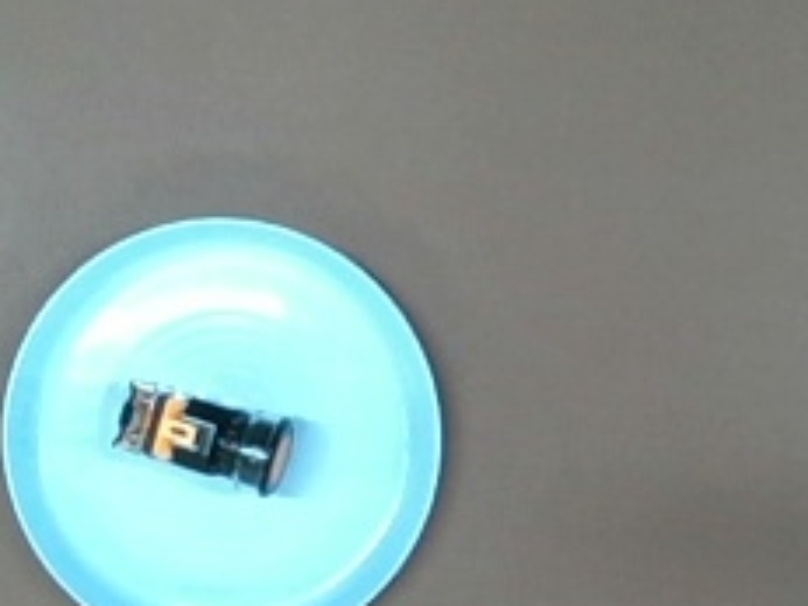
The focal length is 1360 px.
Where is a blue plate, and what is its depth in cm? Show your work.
Location: (253, 317)
Opposite edges: (67, 282), (376, 592)
Size in pixels = sqrt((376 - 67)**2 + (592 - 282)**2) = 438 px
Physical size ~ 18.4 cm
Distance = focal length * physical size / size in pixels = 1360 * 18.4 / 438 = 57.1 cm
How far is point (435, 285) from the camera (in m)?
0.59
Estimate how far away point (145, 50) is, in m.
0.57
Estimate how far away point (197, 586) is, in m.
0.59
